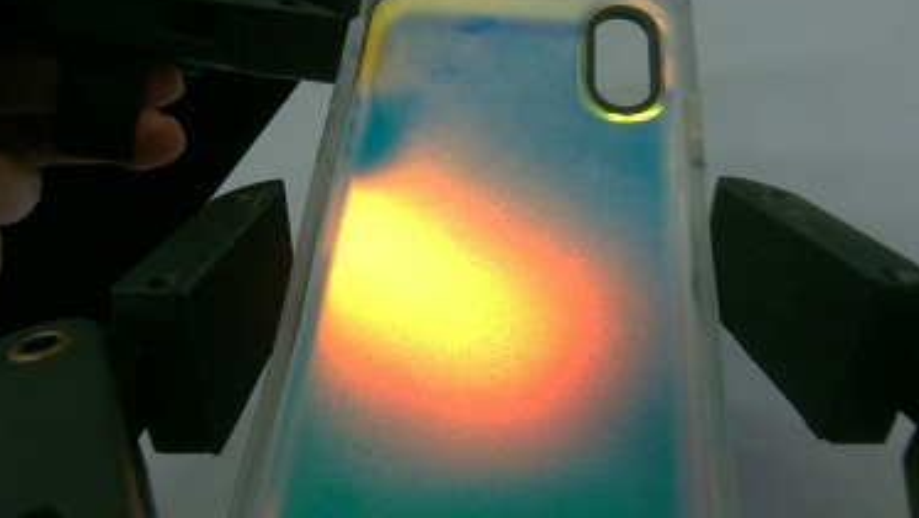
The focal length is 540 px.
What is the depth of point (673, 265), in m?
0.082
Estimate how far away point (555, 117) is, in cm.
9.8
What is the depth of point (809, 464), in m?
0.117
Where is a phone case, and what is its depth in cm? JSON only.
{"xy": [491, 383], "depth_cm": 7.8}
